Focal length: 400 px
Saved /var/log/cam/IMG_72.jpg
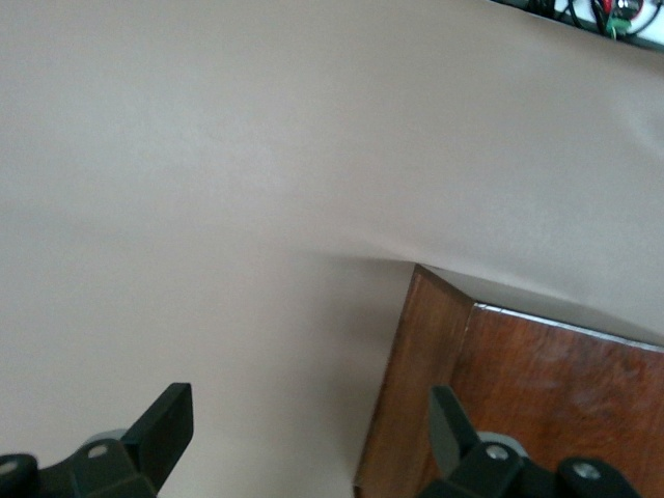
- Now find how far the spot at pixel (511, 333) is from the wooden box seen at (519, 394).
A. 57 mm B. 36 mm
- A
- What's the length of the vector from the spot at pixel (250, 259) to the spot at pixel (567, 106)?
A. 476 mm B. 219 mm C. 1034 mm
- A
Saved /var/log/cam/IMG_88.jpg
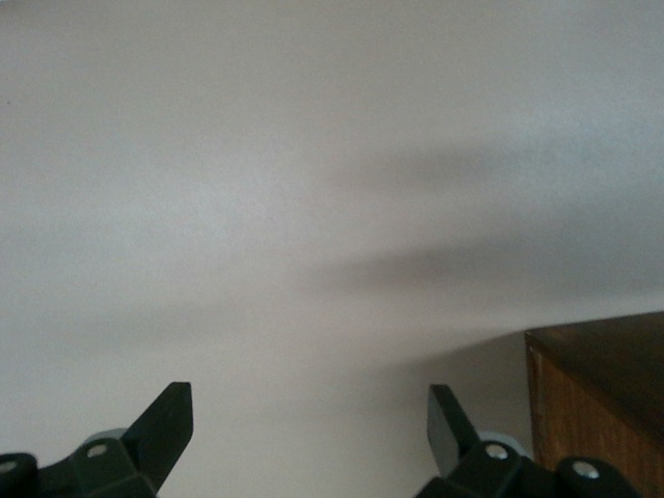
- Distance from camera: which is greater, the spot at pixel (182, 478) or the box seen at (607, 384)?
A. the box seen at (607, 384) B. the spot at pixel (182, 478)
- B
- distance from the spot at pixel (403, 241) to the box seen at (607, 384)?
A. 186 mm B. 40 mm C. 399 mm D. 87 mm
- A
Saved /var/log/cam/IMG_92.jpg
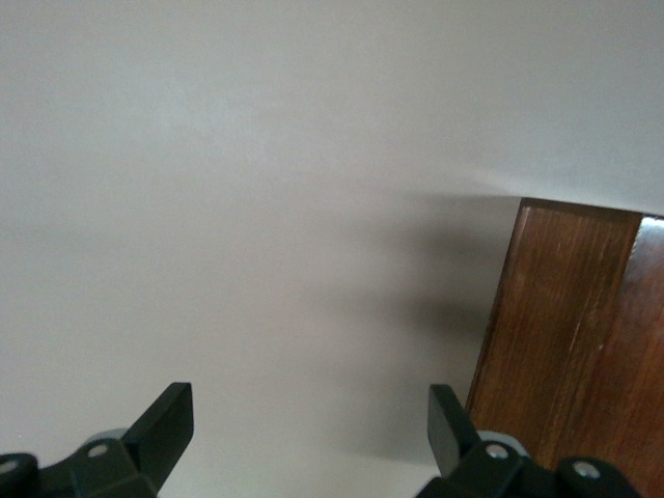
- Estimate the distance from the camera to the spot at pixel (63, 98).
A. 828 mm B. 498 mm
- B
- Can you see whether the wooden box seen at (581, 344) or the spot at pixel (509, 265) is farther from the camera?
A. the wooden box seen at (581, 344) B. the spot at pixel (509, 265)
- B
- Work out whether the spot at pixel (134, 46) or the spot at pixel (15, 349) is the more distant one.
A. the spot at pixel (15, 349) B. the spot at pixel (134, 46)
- A
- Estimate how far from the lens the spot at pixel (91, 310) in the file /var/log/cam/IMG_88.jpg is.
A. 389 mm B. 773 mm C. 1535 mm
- A
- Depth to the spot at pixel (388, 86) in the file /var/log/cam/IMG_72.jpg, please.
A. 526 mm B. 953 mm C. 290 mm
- A
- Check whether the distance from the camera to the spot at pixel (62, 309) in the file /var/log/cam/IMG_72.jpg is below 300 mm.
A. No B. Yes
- A
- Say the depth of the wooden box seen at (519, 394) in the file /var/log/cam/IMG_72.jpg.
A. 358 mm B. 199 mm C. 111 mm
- A
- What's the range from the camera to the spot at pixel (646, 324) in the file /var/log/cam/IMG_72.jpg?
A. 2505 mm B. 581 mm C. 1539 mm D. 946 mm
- B
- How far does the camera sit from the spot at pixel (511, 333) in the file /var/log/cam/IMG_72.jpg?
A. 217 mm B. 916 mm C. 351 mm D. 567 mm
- C
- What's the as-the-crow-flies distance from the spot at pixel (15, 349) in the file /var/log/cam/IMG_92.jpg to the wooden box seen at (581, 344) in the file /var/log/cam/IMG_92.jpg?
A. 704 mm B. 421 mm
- A
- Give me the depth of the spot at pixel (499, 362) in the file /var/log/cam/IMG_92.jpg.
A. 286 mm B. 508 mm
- B
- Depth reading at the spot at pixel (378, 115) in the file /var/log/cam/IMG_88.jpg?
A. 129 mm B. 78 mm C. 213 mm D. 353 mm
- D
